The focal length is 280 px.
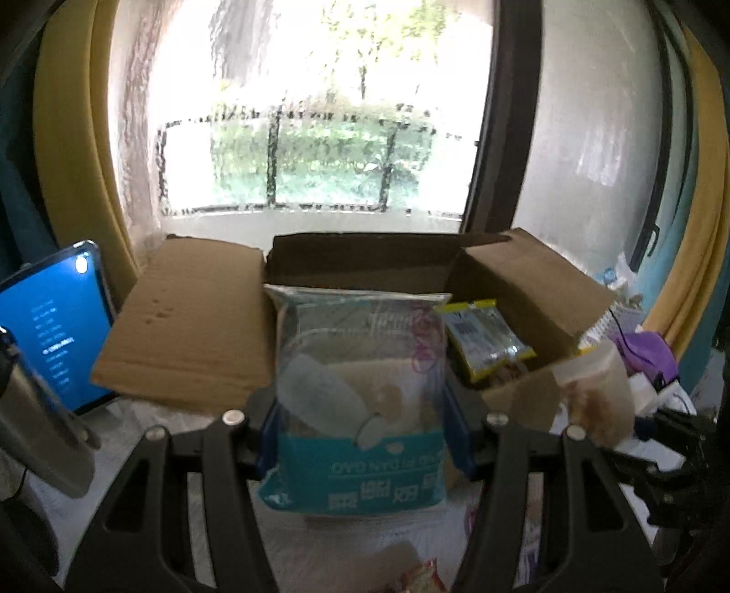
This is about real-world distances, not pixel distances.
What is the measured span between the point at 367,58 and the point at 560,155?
39.4 cm

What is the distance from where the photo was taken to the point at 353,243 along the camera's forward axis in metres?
0.259

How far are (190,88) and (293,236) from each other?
0.291 metres

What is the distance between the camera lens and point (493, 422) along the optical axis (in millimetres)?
73

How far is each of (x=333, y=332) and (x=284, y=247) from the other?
0.622 feet

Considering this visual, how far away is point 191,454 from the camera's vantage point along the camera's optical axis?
62 mm

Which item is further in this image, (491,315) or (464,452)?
(491,315)

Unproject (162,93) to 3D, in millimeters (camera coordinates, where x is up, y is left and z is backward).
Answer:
(276, 272, -232)

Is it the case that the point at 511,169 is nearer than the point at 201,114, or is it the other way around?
the point at 201,114

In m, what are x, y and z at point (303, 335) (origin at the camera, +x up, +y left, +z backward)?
(-0.014, 0.019, -0.092)

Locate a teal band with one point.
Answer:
(361,475)

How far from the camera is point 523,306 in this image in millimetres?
290

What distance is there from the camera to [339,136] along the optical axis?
1.129 ft

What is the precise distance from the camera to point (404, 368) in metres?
0.092

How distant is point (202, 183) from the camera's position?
13.00 inches

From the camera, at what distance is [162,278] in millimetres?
186

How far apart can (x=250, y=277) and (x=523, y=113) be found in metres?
0.467
